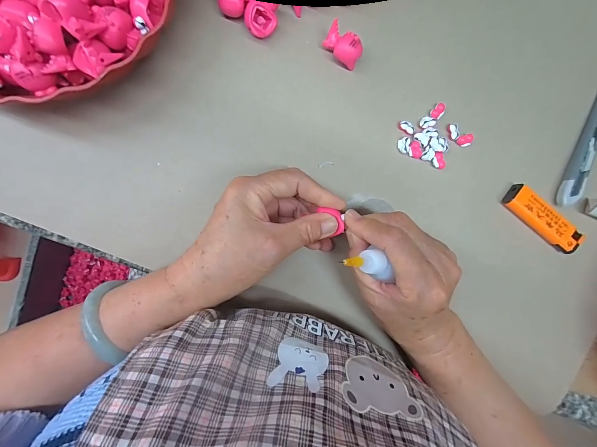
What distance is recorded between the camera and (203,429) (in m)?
0.139

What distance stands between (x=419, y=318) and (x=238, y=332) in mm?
123

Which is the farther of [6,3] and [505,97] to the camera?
[505,97]

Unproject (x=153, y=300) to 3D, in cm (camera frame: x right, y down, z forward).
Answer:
(-9.6, 5.1, 19.3)

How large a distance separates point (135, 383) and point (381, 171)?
0.235 metres

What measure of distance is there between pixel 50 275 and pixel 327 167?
3.012 ft

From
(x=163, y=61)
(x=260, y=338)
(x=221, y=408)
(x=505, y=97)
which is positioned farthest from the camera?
(x=505, y=97)

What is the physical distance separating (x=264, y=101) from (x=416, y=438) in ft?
0.846

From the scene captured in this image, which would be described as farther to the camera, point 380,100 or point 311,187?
point 380,100

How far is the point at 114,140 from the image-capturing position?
24.6cm

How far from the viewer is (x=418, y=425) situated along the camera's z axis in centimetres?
16.5

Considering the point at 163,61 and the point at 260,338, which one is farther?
the point at 163,61

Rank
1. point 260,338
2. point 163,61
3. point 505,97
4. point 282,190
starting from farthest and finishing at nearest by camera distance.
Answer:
point 505,97 > point 163,61 > point 282,190 > point 260,338

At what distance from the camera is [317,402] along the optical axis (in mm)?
153

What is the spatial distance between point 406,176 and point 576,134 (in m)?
0.175

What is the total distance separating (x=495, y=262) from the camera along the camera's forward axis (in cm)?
28.1

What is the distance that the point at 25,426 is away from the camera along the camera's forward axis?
17.7 centimetres

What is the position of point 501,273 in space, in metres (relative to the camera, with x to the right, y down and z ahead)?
(0.197, 0.049, 0.283)

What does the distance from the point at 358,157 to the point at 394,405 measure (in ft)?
0.622

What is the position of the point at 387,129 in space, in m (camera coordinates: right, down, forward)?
(0.081, -0.085, 0.264)

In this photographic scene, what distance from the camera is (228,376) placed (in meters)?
0.159

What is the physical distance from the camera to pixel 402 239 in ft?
0.630

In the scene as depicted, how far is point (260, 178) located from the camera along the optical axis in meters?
0.202
